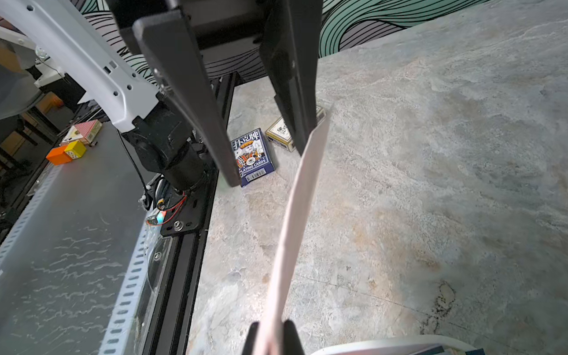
> am i right that the spot at (x=448, y=352) is further from camera than the spot at (x=479, y=249)
No
> depth of the spot at (x=240, y=339)
Answer in cm. Just the number.
32.8
> Checking: how far is the spot at (x=471, y=188) from my camera right now in cm? Just the number.
34.7
> How far does the camera sit from the spot at (x=233, y=290) in cm? Just the number.
36.4
> What's the 3D distance the spot at (x=448, y=352) to the spot at (x=479, y=249) in cm? Just the number.
13.3
